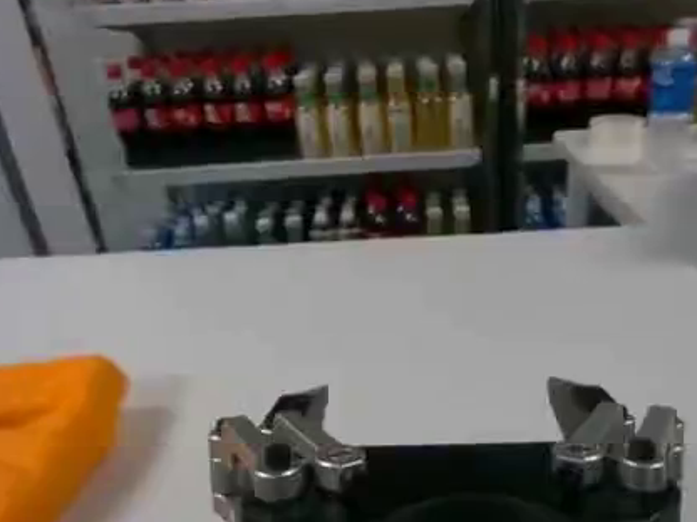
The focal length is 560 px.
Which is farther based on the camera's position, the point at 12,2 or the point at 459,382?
the point at 12,2

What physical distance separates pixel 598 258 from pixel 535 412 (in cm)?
26.2

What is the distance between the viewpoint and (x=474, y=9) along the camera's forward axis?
127.9 centimetres

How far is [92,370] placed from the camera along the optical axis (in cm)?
36.8

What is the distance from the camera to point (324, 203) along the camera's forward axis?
1521 mm

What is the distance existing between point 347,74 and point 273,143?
0.804 feet

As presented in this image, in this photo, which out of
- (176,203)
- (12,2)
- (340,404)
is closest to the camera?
(340,404)

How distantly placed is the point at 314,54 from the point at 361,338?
129.7 cm

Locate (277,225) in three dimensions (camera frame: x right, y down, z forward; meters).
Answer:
(-0.176, -0.091, 1.471)

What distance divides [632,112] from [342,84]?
2.288 ft

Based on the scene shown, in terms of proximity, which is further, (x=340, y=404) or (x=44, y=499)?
(x=340, y=404)

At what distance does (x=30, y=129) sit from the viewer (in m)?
2.05

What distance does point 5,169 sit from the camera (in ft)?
6.92

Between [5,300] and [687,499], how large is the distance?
25.31 inches

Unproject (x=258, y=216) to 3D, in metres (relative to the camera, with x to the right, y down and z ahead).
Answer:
(-0.230, -0.116, 1.527)

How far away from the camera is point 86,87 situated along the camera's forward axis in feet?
4.98

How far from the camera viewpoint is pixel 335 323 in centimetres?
48.8

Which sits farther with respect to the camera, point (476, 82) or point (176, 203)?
point (176, 203)

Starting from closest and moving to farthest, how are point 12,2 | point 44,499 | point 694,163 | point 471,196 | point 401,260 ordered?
point 44,499 < point 401,260 < point 694,163 < point 471,196 < point 12,2

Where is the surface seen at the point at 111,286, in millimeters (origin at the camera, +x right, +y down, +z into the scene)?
(-246, 28, 624)

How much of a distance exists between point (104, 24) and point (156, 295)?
0.99 metres

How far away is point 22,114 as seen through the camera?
2.04 meters

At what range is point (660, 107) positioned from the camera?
2.556ft
